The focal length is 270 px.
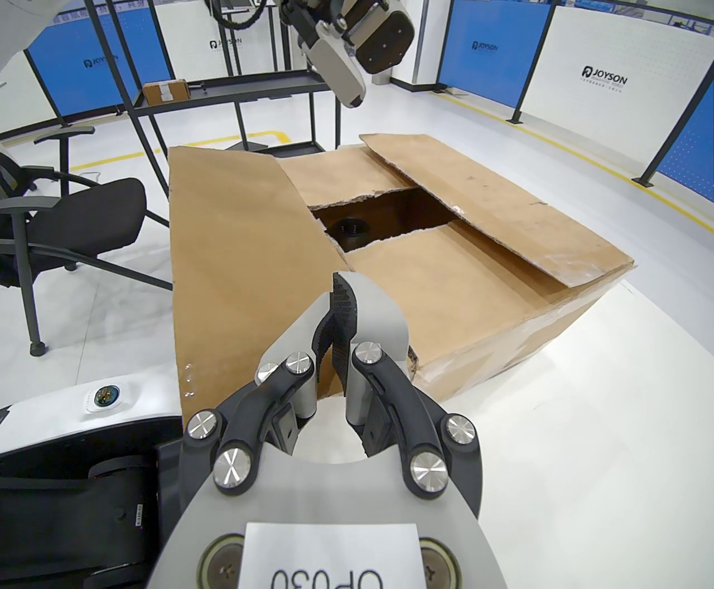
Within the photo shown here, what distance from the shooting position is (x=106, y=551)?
0.431 meters

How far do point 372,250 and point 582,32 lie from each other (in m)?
3.397

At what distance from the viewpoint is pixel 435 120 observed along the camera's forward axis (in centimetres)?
273.6

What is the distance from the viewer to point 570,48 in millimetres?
1984

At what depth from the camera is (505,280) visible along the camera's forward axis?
20.1 cm

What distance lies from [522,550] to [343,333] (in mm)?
279

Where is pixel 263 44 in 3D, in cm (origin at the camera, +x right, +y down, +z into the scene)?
(-86.3, -302.3, 309.7)

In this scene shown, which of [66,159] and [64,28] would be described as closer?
[66,159]

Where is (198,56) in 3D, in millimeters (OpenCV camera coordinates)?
(-1571, -2751, 2957)

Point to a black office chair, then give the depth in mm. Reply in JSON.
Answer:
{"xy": [72, 216], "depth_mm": 921}

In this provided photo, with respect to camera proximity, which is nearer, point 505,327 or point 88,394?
point 505,327

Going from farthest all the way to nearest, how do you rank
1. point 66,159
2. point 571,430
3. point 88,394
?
point 66,159 → point 88,394 → point 571,430

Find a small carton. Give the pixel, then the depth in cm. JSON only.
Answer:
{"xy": [163, 90], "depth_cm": 93.4}

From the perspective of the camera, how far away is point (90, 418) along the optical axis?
0.536 m

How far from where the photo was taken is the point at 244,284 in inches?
6.98

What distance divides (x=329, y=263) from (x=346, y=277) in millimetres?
92

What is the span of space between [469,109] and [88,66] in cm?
423.3

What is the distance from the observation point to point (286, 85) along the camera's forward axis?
3.541ft

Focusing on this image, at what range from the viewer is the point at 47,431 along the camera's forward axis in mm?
520
